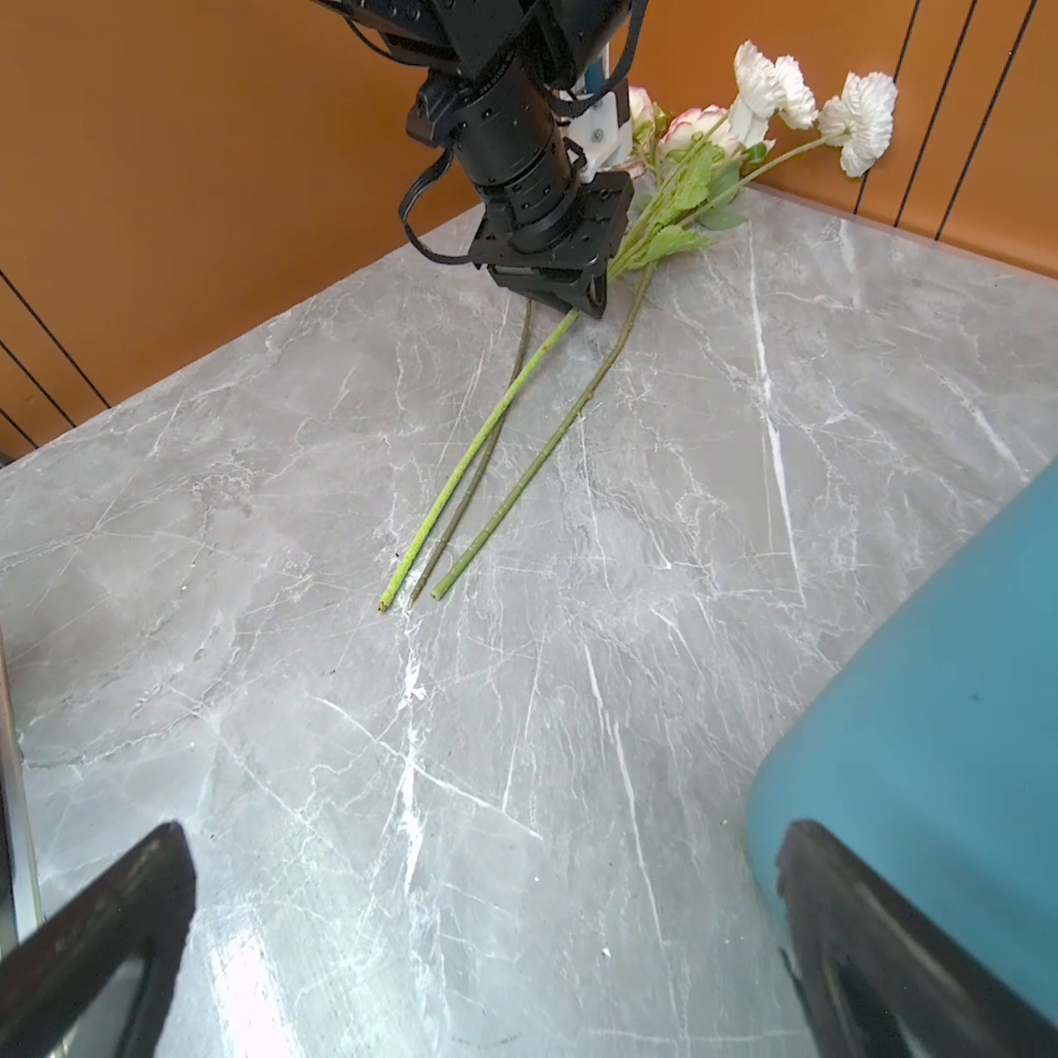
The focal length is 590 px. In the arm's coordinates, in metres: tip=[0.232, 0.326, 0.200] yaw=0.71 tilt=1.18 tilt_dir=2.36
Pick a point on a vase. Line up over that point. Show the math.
Vase: pixel (1031, 733)
Spot straight below the gripper: (560, 972)
Gap right in the image ≈ 0.093 m
Gap up in the image ≈ 0.014 m
Image right, in the arm's axes = (cos(yaw), sin(yaw)) = (cos(0.71), sin(0.71)) = (0.758, 0.652)
Image up, in the arm's axes = (-sin(yaw), cos(yaw)) = (-0.652, 0.758)
Move = gap right * image right + gap up * image up = 0.093 * (0.758, 0.652) + 0.014 * (-0.652, 0.758) = (0.061, 0.071) m
New position = tip + move = (0.232, 0.326) + (0.061, 0.071) = (0.293, 0.397) m
Distance to move = sqrt(0.061^2 + 0.071^2) = 0.094 m
Lined up to begin with (within 0.02 m)? 0.094 >= 0.02, so no
